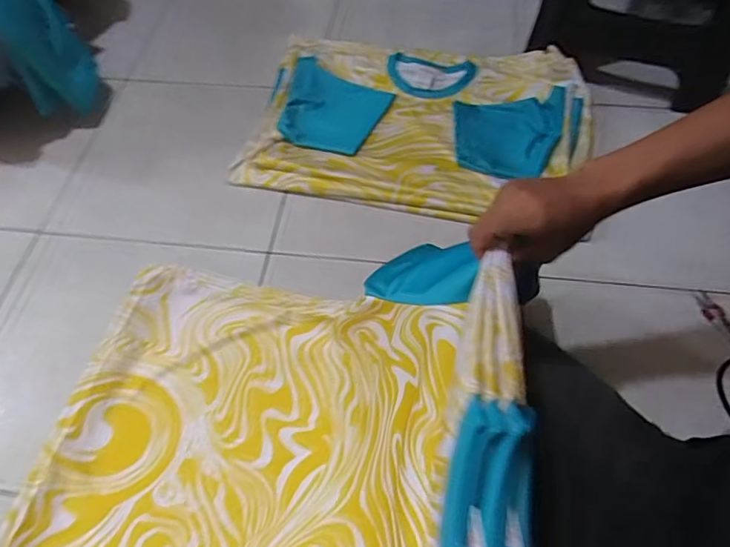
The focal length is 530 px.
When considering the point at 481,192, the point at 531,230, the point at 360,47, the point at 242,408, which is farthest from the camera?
the point at 360,47

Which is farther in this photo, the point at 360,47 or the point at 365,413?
the point at 360,47

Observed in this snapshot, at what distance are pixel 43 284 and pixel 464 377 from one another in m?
0.736

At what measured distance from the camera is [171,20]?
121.8 cm

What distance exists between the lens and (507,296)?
0.441m

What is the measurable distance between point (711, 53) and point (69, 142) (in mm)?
1152

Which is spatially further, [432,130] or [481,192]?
[432,130]

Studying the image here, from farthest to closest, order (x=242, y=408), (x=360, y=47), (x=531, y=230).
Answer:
(x=360, y=47), (x=242, y=408), (x=531, y=230)

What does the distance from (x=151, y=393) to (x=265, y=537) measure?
24.9cm

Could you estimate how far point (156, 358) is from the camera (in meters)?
0.752

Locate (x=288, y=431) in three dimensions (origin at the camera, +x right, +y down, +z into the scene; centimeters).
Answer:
(-10.0, 20.5, 69.5)

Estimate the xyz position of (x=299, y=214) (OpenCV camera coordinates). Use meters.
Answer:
(-0.112, -0.101, 0.911)

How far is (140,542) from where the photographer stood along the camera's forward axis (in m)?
0.639

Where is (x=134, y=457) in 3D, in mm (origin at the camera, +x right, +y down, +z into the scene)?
(-298, 239, 691)

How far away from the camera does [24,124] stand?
97.7cm

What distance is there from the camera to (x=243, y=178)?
0.923m

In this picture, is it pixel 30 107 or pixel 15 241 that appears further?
pixel 30 107

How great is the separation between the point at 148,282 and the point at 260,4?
786 millimetres

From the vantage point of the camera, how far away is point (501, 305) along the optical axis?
43.3 centimetres

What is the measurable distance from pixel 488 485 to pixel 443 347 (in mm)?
185

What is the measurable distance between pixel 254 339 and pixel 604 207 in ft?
1.622

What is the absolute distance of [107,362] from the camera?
2.430 feet

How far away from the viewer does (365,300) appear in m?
0.625
